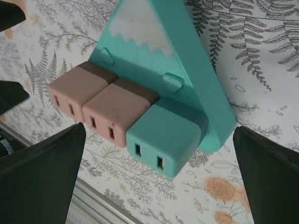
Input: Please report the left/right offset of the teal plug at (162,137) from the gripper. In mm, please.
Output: right by 2
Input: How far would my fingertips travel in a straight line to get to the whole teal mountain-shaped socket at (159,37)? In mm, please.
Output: 61
